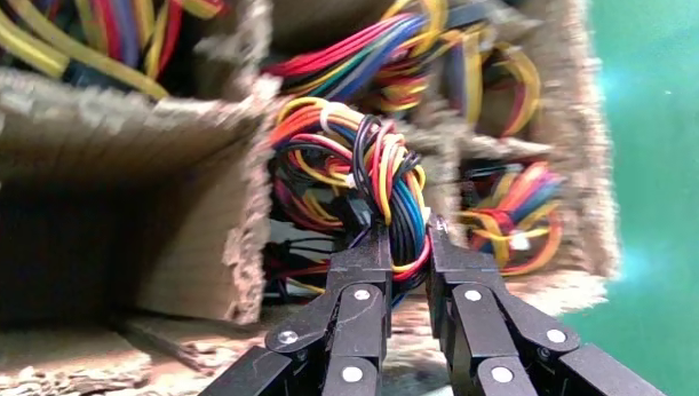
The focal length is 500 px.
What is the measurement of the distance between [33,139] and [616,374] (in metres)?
0.177

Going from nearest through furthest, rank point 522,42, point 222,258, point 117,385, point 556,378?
point 556,378
point 117,385
point 222,258
point 522,42

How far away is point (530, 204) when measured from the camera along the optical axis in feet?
0.797

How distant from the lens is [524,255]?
0.870 ft

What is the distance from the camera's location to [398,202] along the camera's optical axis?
147mm

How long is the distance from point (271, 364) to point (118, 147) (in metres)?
0.130

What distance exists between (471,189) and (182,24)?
0.519ft

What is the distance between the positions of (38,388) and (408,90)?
18.1cm

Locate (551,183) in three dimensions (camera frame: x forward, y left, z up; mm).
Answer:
(248, -102, 7)

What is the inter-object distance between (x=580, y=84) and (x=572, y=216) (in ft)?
0.251

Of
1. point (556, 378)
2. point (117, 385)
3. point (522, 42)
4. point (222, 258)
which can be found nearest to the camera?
point (556, 378)

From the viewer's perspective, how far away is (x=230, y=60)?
0.206m

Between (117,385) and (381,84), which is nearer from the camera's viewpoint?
(117,385)

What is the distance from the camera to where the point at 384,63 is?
0.717ft

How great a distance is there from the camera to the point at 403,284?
0.142 meters

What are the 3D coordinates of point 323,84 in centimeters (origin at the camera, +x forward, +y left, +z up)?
(21.1, 1.1, 4.7)

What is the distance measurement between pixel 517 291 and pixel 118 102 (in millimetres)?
196

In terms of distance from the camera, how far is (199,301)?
8.26 inches

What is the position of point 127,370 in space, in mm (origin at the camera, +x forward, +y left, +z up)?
(144, 64, -50)

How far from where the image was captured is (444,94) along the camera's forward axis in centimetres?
25.0

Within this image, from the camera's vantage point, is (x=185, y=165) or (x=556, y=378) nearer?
(x=556, y=378)

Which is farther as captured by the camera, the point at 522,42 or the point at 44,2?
the point at 522,42

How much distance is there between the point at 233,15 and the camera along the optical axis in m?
0.205
